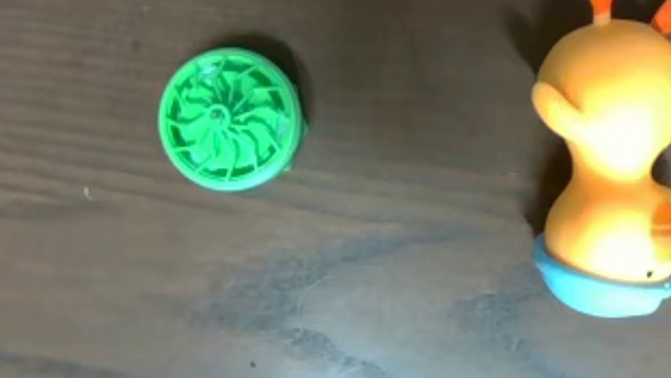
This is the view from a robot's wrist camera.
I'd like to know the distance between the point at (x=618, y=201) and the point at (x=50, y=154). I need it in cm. 22.0 cm.
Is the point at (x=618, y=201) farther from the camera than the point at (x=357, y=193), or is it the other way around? The point at (x=357, y=193).
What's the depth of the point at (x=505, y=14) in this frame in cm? 27.3 cm.
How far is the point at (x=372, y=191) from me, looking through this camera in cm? 28.1 cm.
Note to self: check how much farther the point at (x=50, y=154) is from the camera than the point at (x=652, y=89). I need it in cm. 7.6 cm.
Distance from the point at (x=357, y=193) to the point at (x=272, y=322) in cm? 6.2 cm.
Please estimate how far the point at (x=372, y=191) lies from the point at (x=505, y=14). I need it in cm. 8.9 cm.
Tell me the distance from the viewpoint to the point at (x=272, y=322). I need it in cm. 28.7 cm.
